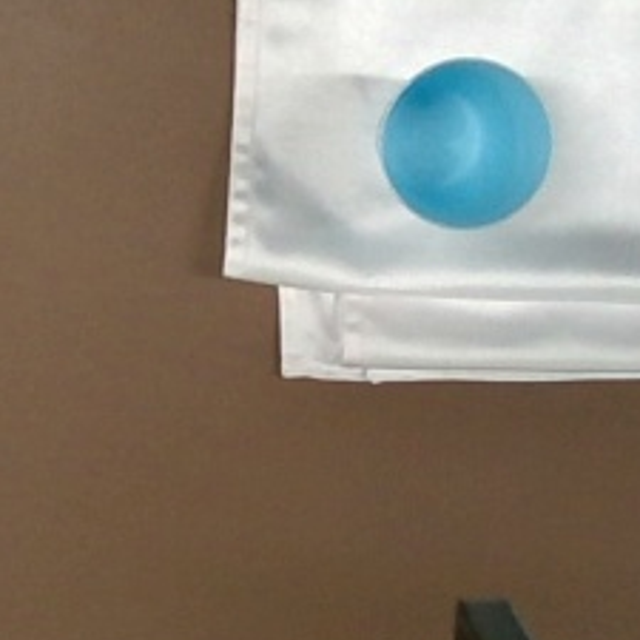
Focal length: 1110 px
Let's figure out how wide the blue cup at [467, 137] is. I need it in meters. around 0.074 m
